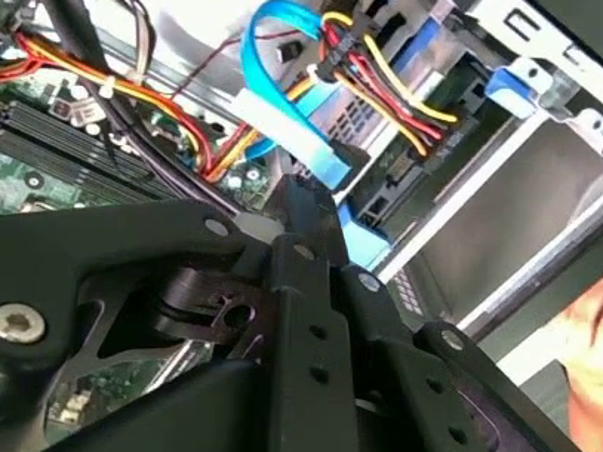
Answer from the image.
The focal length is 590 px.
Seen from the camera, the spot at (154,372) lies at a depth of 37.5cm.
Seen from the camera, the spot at (332,21) lies at a depth of 20.5cm.
Seen from the camera, the spot at (174,237) lies at a depth of 10.5cm.
Seen from the camera, the spot at (516,313) lies at a depth of 24.6cm.
Seen from the camera, the spot at (568,356) lies at a depth of 50.5cm.
Seen from the camera, the spot at (550,95) lies at a depth of 21.1cm.
The range from the camera to the spot at (369,122) is 23.8cm.
